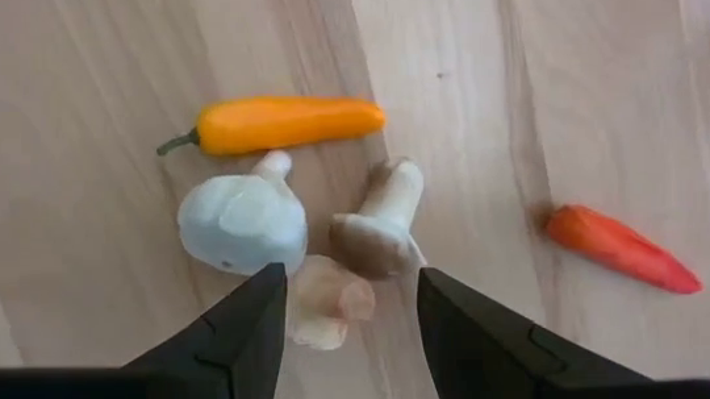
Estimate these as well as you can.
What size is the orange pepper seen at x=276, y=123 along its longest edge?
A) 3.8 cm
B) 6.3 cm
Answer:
B
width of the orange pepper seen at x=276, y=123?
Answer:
1.5 cm
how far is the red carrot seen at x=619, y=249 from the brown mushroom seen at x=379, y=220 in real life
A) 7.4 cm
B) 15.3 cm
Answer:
A
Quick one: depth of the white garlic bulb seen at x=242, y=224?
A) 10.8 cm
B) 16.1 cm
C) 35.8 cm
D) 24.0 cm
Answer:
A
